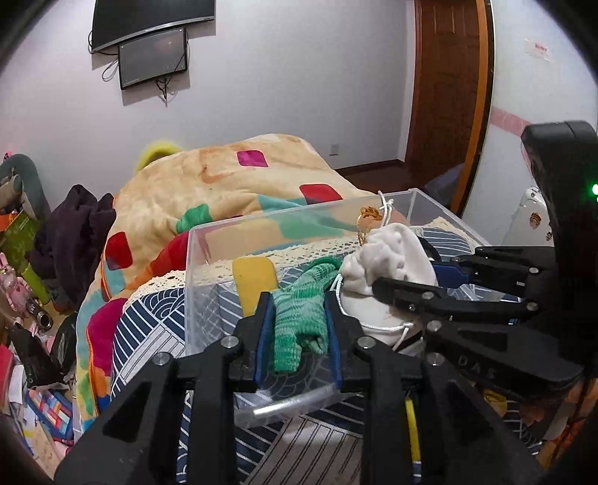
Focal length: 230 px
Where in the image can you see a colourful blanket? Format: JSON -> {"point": [224, 179]}
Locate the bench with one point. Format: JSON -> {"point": null}
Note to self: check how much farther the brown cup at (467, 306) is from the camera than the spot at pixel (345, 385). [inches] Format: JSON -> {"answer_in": null}
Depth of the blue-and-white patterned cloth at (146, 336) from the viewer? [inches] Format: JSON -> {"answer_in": 6.7}
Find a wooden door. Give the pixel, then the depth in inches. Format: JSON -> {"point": [445, 75], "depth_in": 48.1}
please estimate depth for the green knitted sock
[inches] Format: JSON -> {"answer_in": 4.3}
